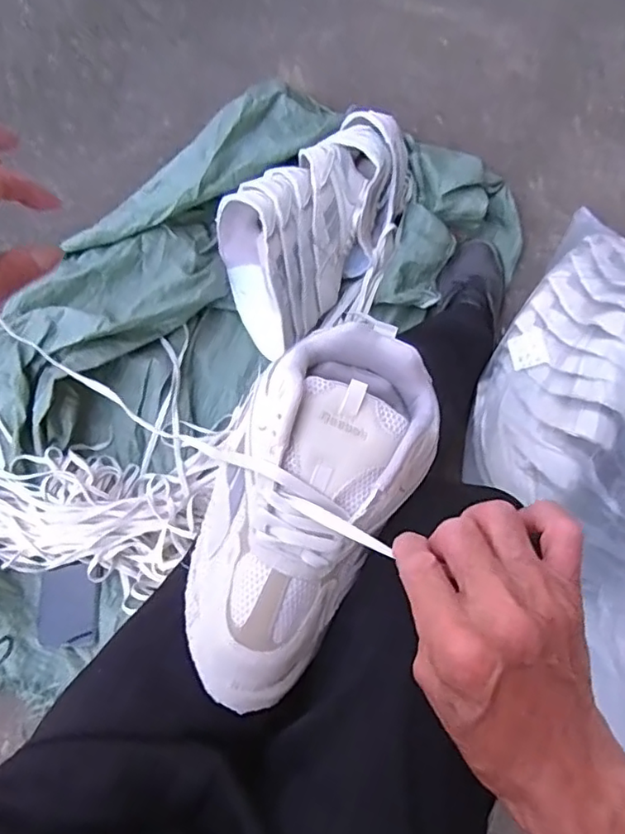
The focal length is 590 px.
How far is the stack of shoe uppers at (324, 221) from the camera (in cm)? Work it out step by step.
Edge pixels: (228, 281), (408, 162)
Real size ~ 30.8 cm
Apparent size = sqrt((408 - 228)**2 + (281 - 162)**2) = 216 px
Depth = focal length * real size / apparent size = 590 * 30.8 / 216 = 84.1 cm
